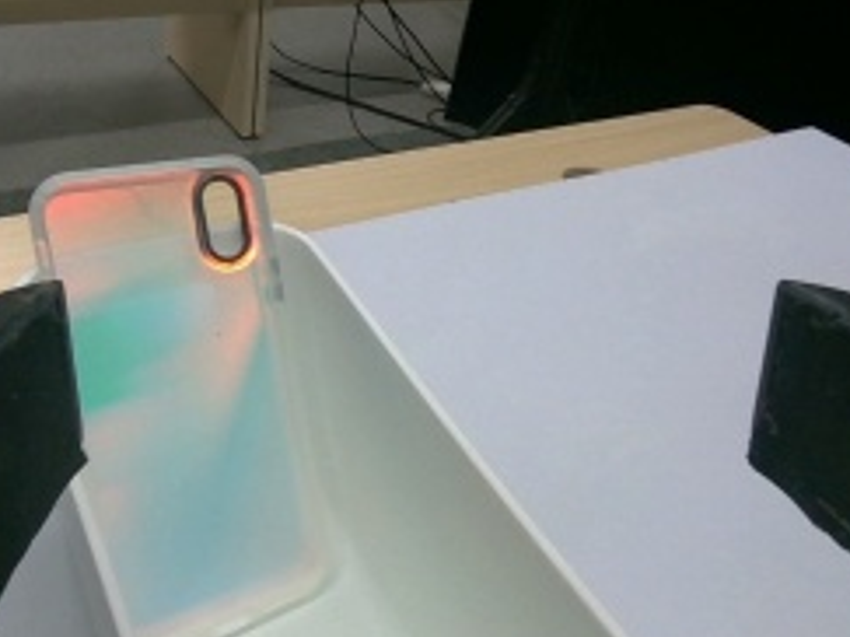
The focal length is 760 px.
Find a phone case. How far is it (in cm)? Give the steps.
Location: (152, 236)
Edge pixels: (140, 167), (226, 635)
Apparent size = sqrt((226 - 140)^2 + (635 - 167)^2) = 476 px
Real size ≈ 15.3 cm
Distance = focal length * real size / apparent size = 760 * 15.3 / 476 = 24.4 cm
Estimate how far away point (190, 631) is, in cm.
24.1
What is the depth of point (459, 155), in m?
0.576
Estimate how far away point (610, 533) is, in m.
0.294
